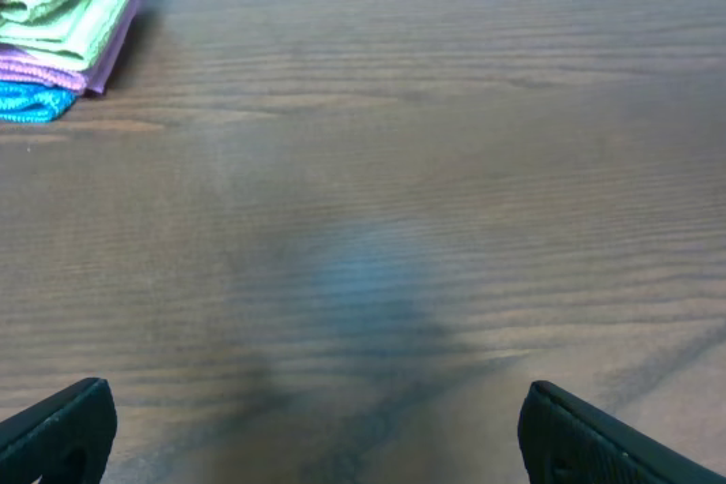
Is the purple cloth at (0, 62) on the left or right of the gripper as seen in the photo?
left
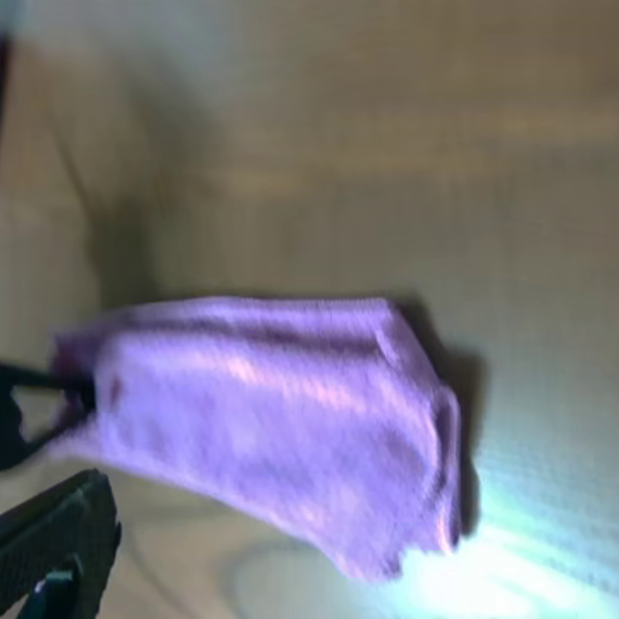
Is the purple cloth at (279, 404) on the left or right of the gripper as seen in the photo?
left
